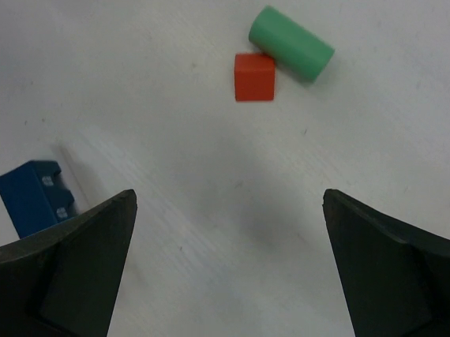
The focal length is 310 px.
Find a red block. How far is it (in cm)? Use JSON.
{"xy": [255, 76], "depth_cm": 22.4}
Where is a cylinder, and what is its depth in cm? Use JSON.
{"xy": [291, 43], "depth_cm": 21.5}
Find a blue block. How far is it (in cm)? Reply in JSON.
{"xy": [35, 196], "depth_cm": 20.4}
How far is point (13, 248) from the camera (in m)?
0.081
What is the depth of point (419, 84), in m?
0.231
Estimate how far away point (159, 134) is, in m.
0.245
